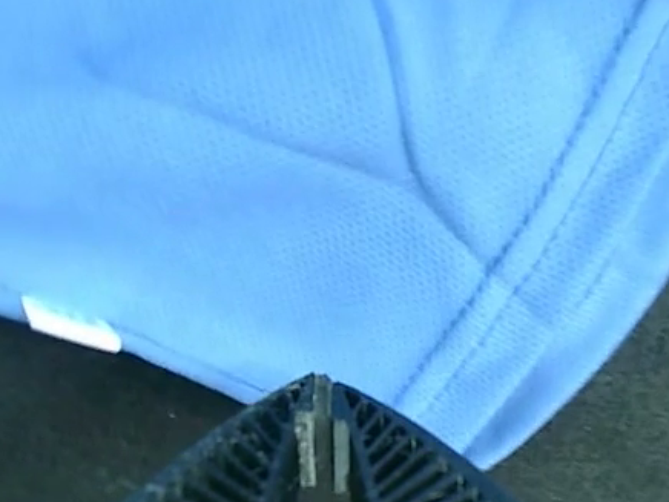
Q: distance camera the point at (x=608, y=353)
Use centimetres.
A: I'd estimate 15.6 centimetres.
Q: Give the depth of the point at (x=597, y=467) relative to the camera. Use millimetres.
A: Roughly 164 millimetres.
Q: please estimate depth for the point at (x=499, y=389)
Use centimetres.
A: Roughly 15.6 centimetres from the viewpoint.
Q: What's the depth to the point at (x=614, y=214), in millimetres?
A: It's roughly 150 millimetres from the lens.
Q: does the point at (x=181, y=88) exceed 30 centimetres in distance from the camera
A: No.
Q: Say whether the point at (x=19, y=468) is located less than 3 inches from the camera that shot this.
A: No.
